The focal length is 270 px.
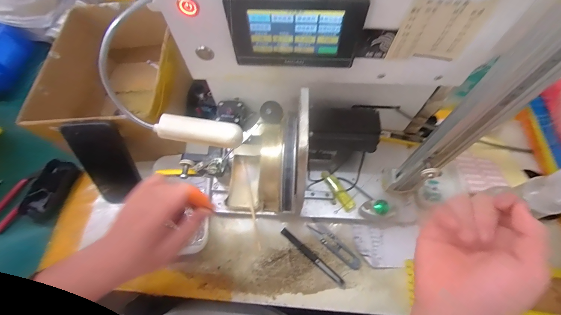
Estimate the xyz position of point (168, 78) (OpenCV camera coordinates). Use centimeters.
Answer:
(-20.9, -14.9, 50.3)

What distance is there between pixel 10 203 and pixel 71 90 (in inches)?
8.89

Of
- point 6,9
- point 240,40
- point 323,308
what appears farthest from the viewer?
point 6,9

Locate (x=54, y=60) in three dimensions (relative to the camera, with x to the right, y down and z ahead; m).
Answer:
(-0.371, -0.159, 0.440)

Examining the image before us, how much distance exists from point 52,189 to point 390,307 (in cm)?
60.0

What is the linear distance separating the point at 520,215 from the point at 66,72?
640 mm

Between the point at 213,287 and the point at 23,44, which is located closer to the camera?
the point at 213,287

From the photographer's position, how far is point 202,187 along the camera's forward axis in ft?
1.569

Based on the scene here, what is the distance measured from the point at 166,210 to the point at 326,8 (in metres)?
0.258

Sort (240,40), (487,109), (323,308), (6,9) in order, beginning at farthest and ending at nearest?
(6,9)
(323,308)
(240,40)
(487,109)

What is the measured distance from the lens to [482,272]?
23.8 cm

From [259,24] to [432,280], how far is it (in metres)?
0.309

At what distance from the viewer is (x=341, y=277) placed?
421mm

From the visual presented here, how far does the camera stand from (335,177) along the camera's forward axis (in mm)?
460

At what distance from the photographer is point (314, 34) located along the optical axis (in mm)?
278

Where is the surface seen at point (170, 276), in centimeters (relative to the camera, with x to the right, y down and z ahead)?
(-17.6, 19.1, 42.9)

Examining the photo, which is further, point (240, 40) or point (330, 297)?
point (330, 297)

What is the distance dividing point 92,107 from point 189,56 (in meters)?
0.361

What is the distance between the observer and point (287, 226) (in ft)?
1.496

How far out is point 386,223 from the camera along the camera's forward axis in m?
0.446

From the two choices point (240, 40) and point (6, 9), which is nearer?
point (240, 40)

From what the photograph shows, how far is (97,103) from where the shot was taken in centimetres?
55.9

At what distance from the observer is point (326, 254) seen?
43.6 centimetres
